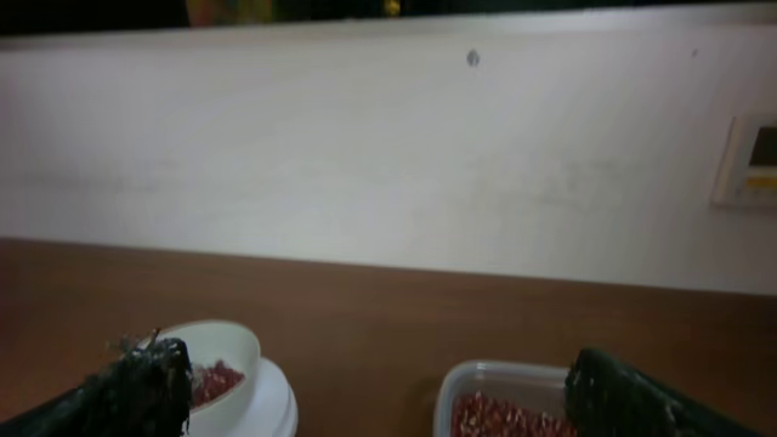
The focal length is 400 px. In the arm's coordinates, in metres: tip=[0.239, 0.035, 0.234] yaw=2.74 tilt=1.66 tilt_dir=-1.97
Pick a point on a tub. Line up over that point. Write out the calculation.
Tub: at (504, 395)
Where the gripper would land: below the image
Offset right in the image: about 0.096 m
Offset up in the image: about 0.189 m
Image right, in the arm's axes = (cos(yaw), sin(yaw)) = (cos(2.74), sin(2.74)) = (-0.920, 0.391)
Image up, in the arm's axes = (-sin(yaw), cos(yaw)) = (-0.391, -0.920)
Move = offset right * image right + offset up * image up = 0.096 * (-0.920, 0.391) + 0.189 * (-0.391, -0.920) = (-0.162, -0.136) m
Target = tip + move = (0.239, 0.035) + (-0.162, -0.136) = (0.077, -0.101) m
Length of the move = sqrt((-0.162)^2 + (-0.136)^2) = 0.212 m
Lined up before moving (within 0.02 m)? 0.212 >= 0.02, so no
